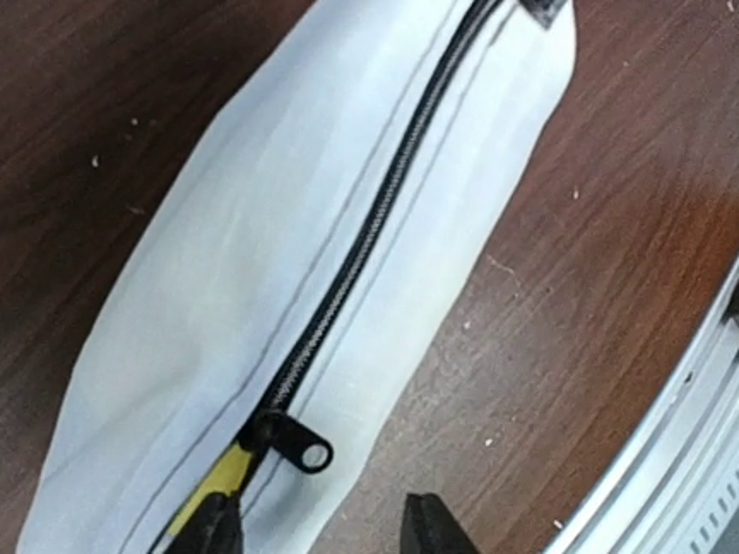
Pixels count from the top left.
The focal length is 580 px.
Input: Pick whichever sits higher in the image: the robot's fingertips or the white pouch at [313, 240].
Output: the white pouch at [313, 240]
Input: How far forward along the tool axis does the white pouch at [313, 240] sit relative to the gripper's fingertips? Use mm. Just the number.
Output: 35
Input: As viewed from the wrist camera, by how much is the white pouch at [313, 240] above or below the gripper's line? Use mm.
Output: up: 38
